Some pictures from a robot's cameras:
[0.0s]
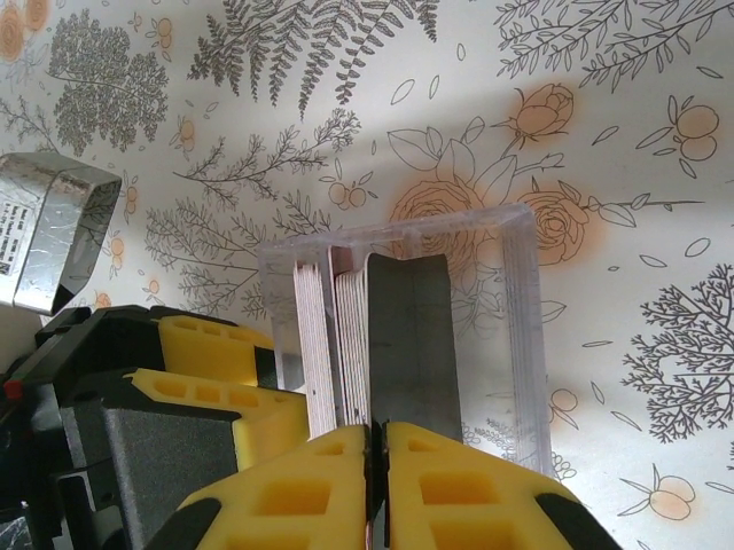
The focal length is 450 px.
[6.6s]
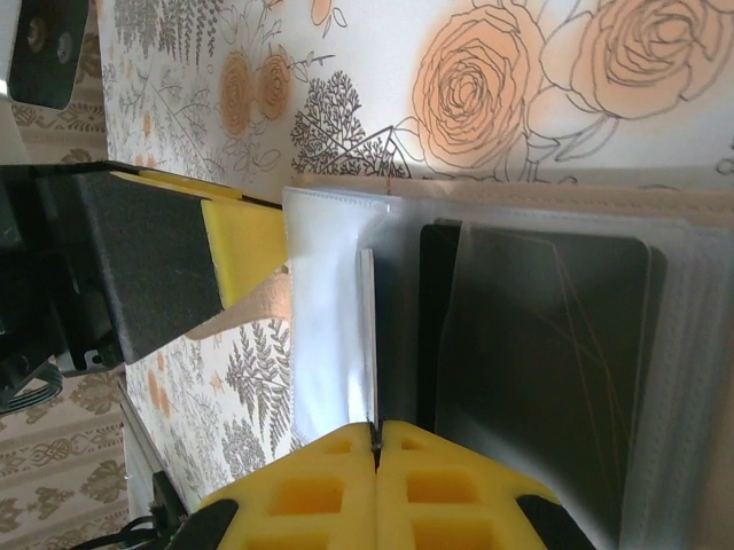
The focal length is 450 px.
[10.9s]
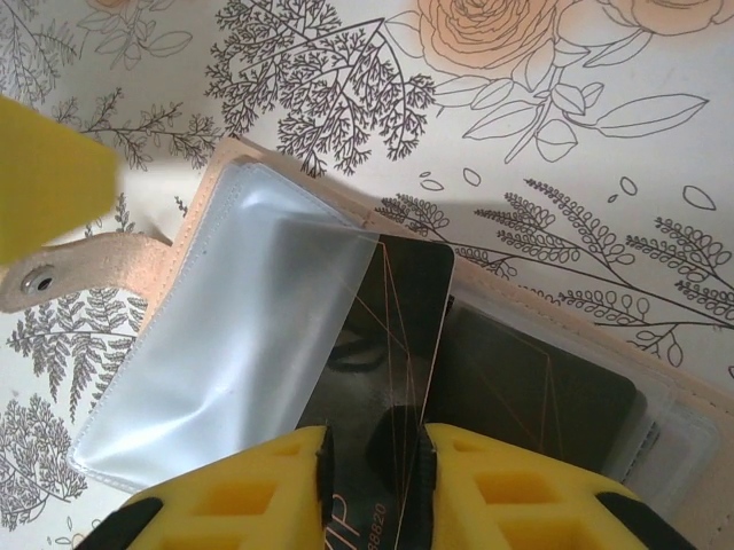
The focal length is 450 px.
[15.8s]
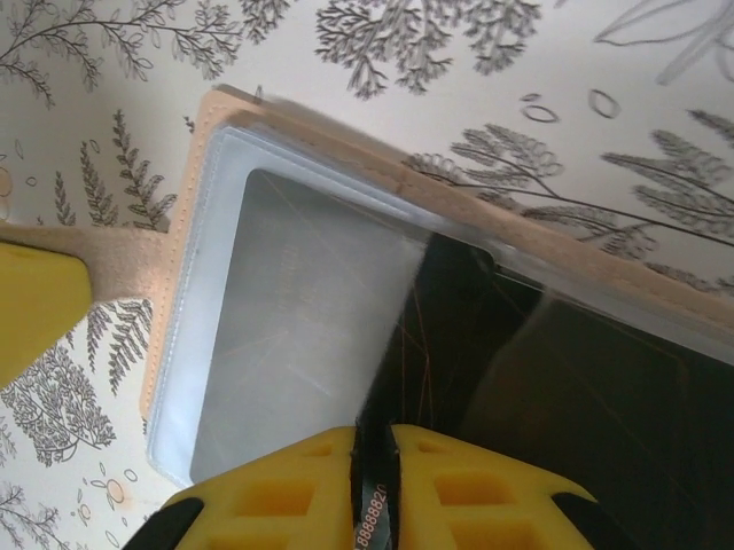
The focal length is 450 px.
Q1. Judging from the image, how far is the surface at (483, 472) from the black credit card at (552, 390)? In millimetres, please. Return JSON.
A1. {"answer_mm": 31}

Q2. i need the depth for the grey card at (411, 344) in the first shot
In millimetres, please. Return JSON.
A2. {"answer_mm": 128}

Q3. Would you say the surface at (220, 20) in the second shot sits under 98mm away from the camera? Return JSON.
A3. {"answer": false}

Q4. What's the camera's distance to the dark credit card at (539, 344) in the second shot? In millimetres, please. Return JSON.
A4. {"answer_mm": 99}

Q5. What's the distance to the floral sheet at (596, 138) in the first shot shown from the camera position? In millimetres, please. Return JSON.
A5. {"answer_mm": 146}

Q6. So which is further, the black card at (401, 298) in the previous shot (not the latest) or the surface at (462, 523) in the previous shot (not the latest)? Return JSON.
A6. {"answer": "black card at (401, 298) in the previous shot (not the latest)"}

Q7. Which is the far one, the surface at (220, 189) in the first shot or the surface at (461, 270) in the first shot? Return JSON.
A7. {"answer": "surface at (220, 189) in the first shot"}

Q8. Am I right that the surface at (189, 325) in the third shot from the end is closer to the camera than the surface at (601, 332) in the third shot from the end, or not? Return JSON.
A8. {"answer": false}

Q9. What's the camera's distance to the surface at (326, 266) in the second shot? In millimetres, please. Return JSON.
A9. {"answer_mm": 147}

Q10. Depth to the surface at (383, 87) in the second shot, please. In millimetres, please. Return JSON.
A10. {"answer_mm": 137}

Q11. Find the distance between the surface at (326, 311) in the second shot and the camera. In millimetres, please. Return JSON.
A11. {"answer_mm": 151}

